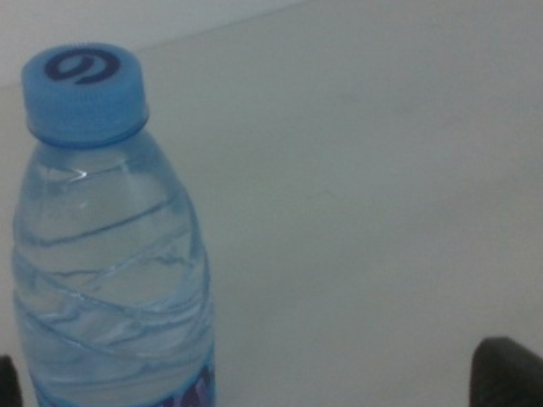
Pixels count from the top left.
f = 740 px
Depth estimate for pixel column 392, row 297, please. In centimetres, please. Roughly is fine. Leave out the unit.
36
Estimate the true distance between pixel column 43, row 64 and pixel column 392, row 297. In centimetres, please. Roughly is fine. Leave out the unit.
22
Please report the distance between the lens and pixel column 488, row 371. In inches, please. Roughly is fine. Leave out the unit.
4
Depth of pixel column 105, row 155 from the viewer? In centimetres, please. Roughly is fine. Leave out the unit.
20
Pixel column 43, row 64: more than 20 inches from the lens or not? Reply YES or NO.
NO
